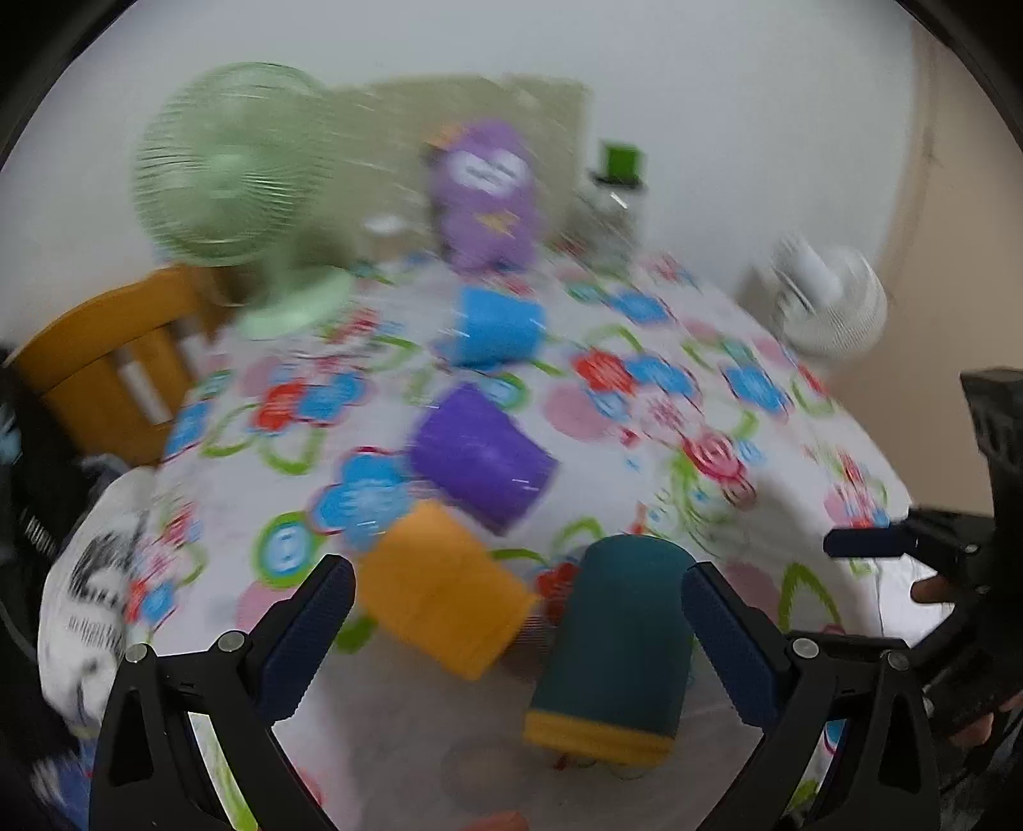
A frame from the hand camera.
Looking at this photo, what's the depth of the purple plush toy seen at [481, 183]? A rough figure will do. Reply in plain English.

The purple plush toy seen at [481, 183] is at a depth of 41 centimetres.

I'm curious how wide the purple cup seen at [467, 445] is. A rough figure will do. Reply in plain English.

The estimated width of the purple cup seen at [467, 445] is 7 centimetres.

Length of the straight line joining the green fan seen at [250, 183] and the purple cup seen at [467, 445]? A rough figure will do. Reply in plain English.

The green fan seen at [250, 183] and the purple cup seen at [467, 445] sit about 32 centimetres from each other.

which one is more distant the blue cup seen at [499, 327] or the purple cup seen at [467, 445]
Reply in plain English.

Of the two, the blue cup seen at [499, 327] and the purple cup seen at [467, 445], the farther is the blue cup.

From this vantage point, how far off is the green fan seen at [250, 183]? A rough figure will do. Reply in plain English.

From the viewpoint of this photo, the green fan seen at [250, 183] is 23 centimetres away.

